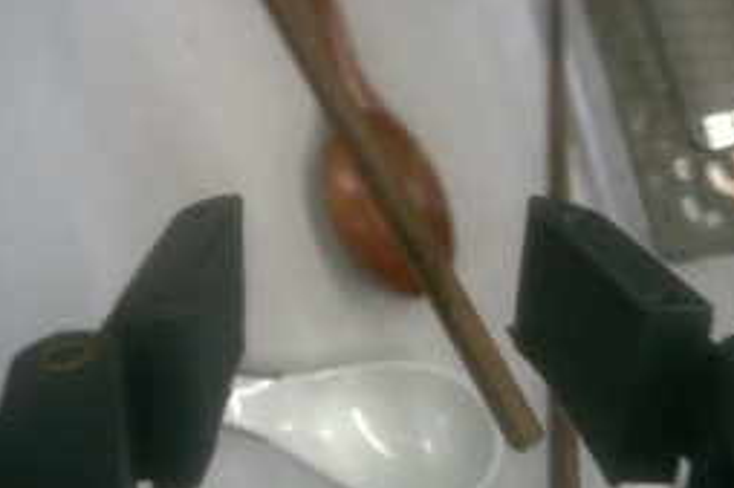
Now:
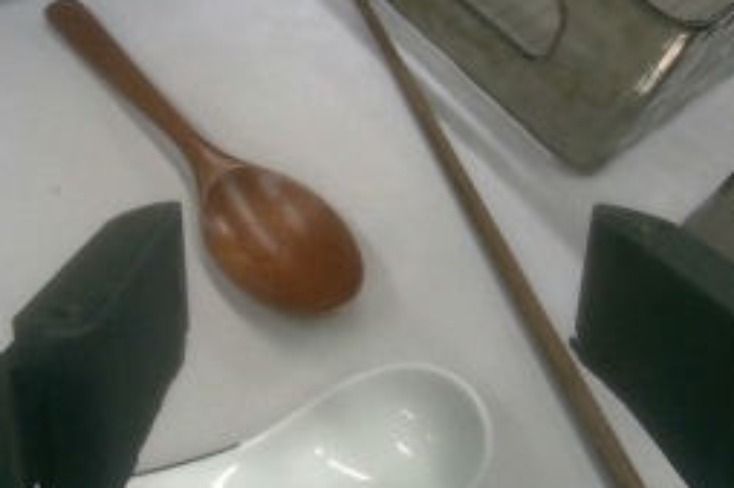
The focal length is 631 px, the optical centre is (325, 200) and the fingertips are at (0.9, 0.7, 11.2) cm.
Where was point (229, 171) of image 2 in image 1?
[362, 110]
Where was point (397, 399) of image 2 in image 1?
[433, 401]
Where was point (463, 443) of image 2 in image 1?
[475, 461]
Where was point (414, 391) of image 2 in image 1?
[453, 402]
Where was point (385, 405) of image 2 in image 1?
[422, 401]
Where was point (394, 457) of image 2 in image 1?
[416, 448]
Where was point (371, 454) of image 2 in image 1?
[397, 437]
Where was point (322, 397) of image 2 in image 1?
[368, 365]
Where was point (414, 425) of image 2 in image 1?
[442, 430]
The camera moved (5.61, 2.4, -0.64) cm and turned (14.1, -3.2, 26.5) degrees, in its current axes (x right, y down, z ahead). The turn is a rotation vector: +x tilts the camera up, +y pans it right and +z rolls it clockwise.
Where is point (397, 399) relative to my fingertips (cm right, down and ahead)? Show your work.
Same point in image 1: (433, 401)
Lens distortion: small
Corrected for the turn = (433, 401) rotated by (-14.1, 3.2, -26.5) degrees = (609, 499)
Shift in x = 609 − 397 = 212 px
Pixels from centre = 609 − 325 = 284 px
Depth = (focal length × move right − pixels from centre × move ahead) / shift = (631 × 5.61 − 284 × (-0.64)) / 212 = (3539.91 − (-181.76)) / 212 = 3721.67 / 212 = 17.6 cm
Right of the camera = (x − centre x) × depth / focal length = (397 − 325) × 17.6 / 631 = 2.0 cm
Down from the camera = (y − centre y) × depth / focal length = (399 − 200) × 17.6 / 631 = 5.6 cm
From the fingertips = (right, down, depth) − fingertips = (2.0, 5.6, 17.6) − (0.9, 0.7, 11.2) = (1.1, 4.9, 6.4) cm
Is that point where the fingertips would close? no
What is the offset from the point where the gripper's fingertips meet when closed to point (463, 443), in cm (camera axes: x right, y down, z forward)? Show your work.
Same point in image 1: (475, 461)
Lens distortion: small
Corrected for the turn = (475, 461) rotated by (-14.1, 3.2, -26.5) degrees = (690, 545)
Shift in x = 690 − 463 = 227 px
Pixels from centre = 690 − 325 = 365 px
Depth = (focal length × move right − pixels from centre × move ahead) / shift = (631 × 5.61 − 365 × (-0.64)) / 227 = (3539.91 − (-233.6)) / 227 = 3773.51 / 227 = 16.6 cm
Right of the camera = (x − centre x) × depth / focal length = (463 − 325) × 16.6 / 631 = 3.6 cm
Down from the camera = (y − centre y) × depth / focal length = (443 − 200) × 16.6 / 631 = 6.4 cm
From the fingertips = (right, down, depth) − fingertips = (3.6, 6.4, 16.6) − (0.9, 0.7, 11.2) = (2.7, 5.7, 5.4) cm
Is that point where the fingertips would close? no
